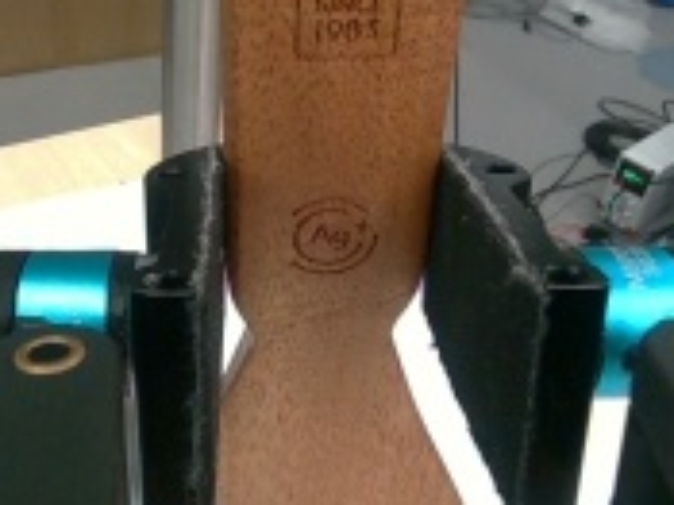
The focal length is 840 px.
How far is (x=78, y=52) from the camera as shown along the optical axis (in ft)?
6.327

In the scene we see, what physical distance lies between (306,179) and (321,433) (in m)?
0.034

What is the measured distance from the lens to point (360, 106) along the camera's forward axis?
0.091m

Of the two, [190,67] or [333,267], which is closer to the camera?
[333,267]

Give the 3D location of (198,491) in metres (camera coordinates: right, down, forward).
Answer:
(-0.013, 0.023, 0.080)

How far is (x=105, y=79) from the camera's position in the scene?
1904 millimetres

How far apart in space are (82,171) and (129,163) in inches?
1.37

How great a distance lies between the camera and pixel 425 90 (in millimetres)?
92

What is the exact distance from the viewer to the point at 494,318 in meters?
0.085

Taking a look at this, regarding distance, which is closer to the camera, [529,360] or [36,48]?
[529,360]

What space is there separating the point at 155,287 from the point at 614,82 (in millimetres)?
2301

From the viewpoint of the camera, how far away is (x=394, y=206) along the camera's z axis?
0.318 feet

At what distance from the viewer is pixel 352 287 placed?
10.0cm

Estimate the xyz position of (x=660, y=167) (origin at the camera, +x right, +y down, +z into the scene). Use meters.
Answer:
(0.591, -0.160, 1.613)

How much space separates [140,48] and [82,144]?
1483mm

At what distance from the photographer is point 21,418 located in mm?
59

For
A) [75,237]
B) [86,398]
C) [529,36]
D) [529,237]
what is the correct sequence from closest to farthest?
[86,398]
[529,237]
[75,237]
[529,36]
